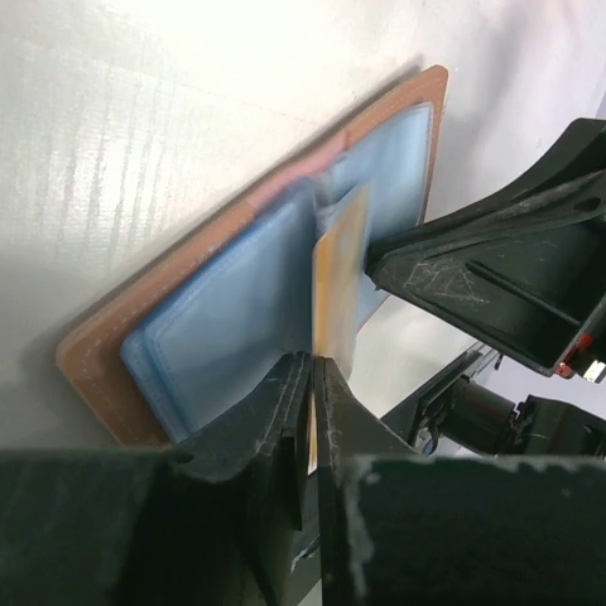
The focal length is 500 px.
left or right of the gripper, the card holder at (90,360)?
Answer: left
